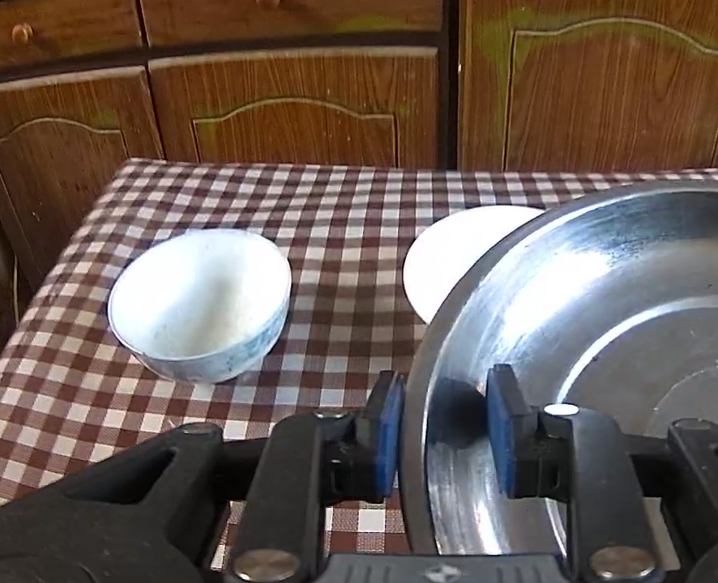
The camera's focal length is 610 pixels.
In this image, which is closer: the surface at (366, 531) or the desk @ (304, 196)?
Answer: surface at (366, 531)
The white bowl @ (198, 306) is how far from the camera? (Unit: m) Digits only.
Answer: 0.457
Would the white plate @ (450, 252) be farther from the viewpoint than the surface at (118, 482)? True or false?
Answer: true
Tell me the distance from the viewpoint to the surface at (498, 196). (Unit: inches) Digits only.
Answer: 23.2
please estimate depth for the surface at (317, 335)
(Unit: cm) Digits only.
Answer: 46.1
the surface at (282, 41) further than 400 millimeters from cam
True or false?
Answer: true
